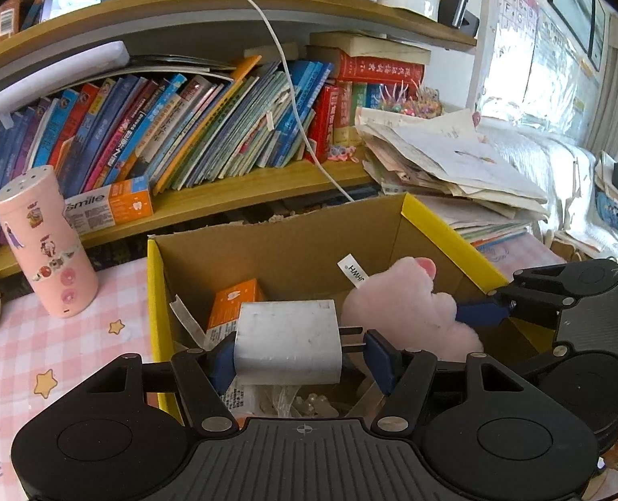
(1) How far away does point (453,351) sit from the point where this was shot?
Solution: I'd estimate 16.2 cm.
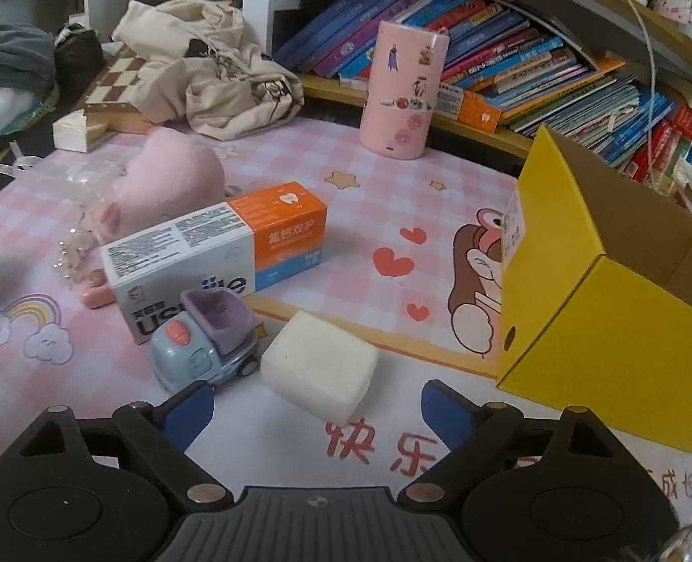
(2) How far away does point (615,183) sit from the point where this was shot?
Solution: I'd estimate 29.4 cm.
